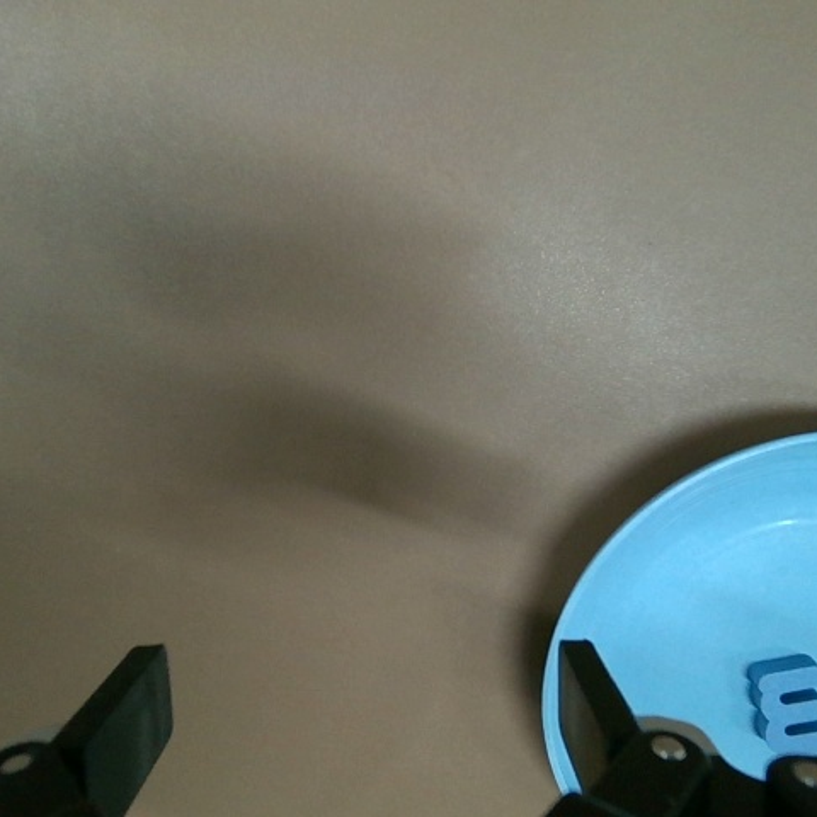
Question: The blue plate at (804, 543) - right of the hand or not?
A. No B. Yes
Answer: B.

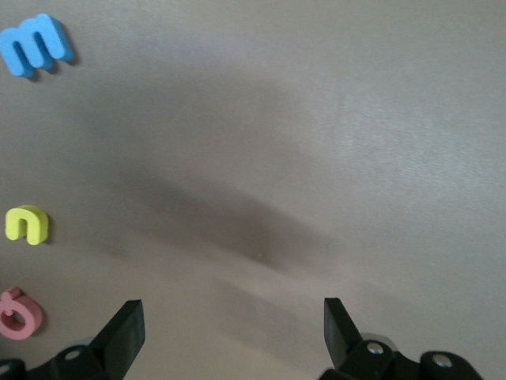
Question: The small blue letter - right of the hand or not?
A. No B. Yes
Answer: A.

